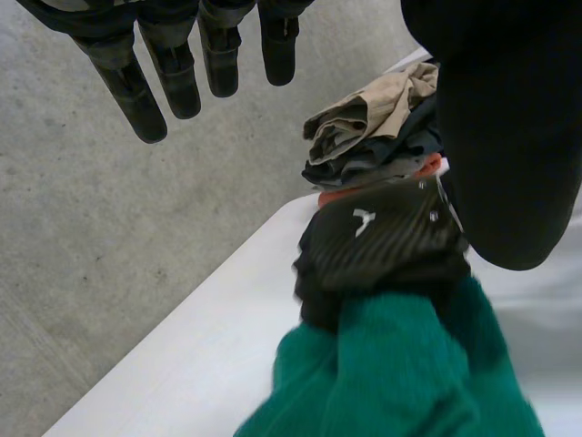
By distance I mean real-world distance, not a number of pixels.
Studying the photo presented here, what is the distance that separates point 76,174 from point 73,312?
235mm

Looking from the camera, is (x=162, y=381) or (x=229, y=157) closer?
(x=162, y=381)

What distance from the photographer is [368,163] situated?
59.2cm

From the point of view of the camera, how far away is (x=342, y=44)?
4.733 ft

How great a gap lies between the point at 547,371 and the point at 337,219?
0.20 m

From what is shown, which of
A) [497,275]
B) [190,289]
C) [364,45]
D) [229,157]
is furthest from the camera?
[364,45]

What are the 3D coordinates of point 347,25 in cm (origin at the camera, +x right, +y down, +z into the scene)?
(23.7, -83.0, 150.5)

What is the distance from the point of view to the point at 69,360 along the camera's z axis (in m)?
0.57

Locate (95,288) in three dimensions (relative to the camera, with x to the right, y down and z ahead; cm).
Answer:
(-34.0, 11.5, 61.2)

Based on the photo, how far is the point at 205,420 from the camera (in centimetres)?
38.7

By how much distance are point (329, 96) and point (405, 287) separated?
3.933 ft

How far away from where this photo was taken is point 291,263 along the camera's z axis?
64.0 cm

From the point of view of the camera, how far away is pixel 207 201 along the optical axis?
82.2 cm

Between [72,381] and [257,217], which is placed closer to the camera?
[72,381]

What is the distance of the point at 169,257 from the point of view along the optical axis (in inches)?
28.66

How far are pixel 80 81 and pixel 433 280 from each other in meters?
0.70

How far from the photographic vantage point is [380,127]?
564 mm

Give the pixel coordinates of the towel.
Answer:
(400, 373)
